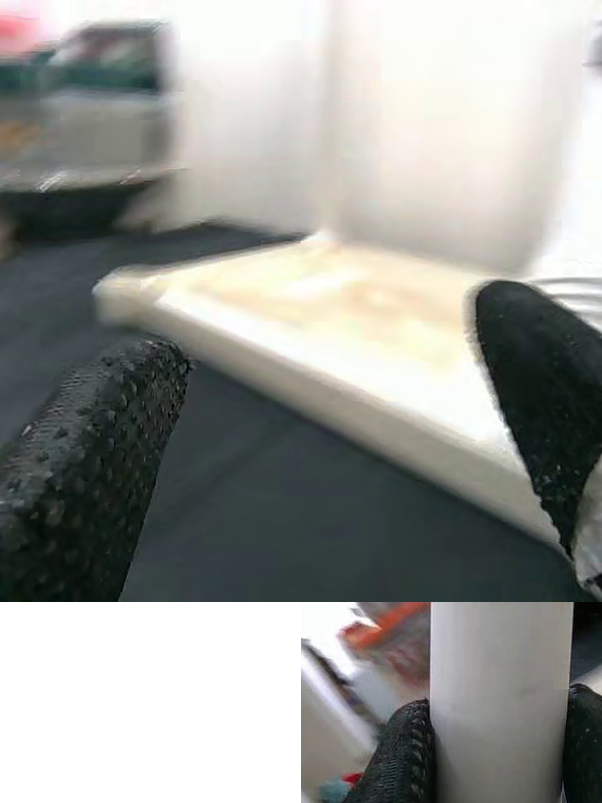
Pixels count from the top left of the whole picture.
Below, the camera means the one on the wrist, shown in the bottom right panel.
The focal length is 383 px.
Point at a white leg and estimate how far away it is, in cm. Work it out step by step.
Pixel: (506, 704)
Endpoints: (431, 701), (566, 705)
Apparent size = √((566 − 431)² + (705 − 701)²) = 135 px
Physical size ≈ 2.9 cm
Distance = focal length × physical size / apparent size = 383 × 2.9 / 135 = 8.2 cm
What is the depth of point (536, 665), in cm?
7.4
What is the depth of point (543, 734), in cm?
7.8
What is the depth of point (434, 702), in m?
0.08
